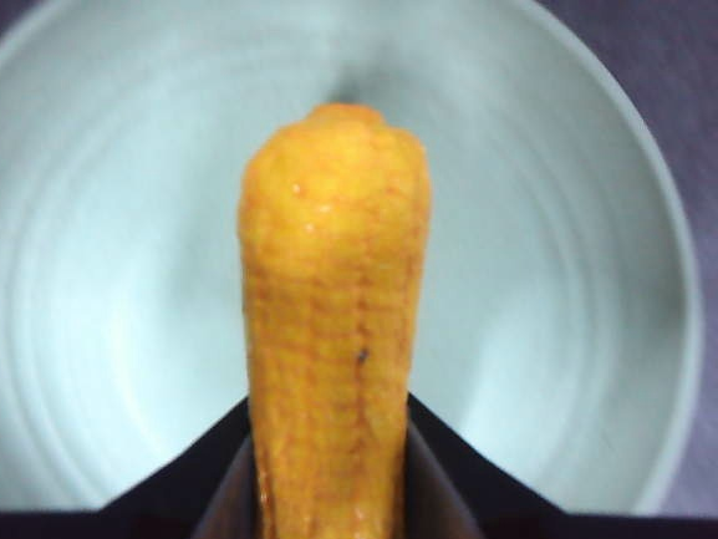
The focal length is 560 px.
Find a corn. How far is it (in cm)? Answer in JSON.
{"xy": [334, 347], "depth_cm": 9.1}
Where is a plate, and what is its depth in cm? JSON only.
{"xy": [57, 313], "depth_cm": 15.8}
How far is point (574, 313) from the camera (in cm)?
16.3
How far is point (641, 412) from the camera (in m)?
0.159
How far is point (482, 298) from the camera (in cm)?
16.4
